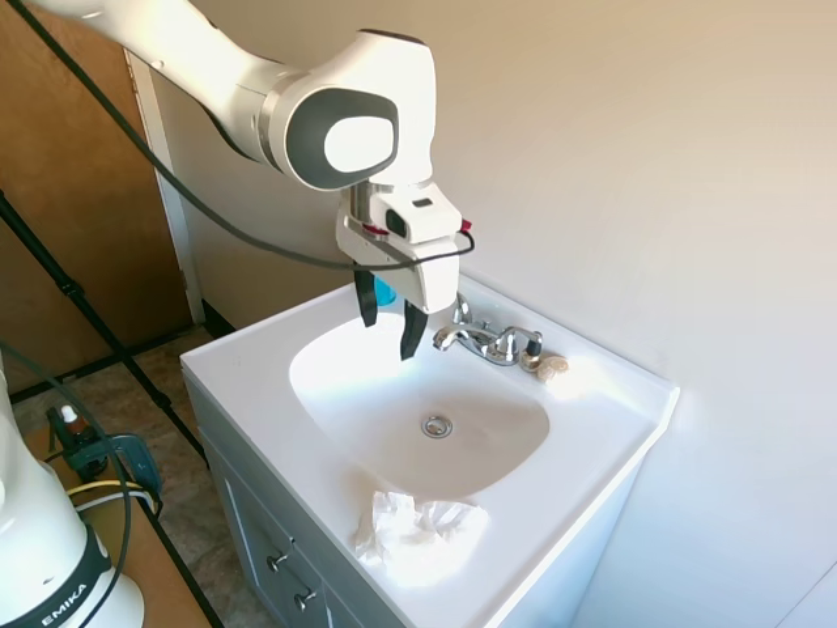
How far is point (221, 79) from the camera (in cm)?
45.2
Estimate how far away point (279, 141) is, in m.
0.42
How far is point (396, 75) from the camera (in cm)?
44.4
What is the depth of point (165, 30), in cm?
39.9
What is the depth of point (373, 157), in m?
0.44
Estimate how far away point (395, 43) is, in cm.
43.8
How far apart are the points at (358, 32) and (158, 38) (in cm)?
16.3
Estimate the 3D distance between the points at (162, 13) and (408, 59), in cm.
19.6
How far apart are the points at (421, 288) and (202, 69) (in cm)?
27.5
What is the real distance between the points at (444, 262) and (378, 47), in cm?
19.9
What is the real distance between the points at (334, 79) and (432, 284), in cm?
20.4
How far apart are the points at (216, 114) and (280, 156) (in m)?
0.10
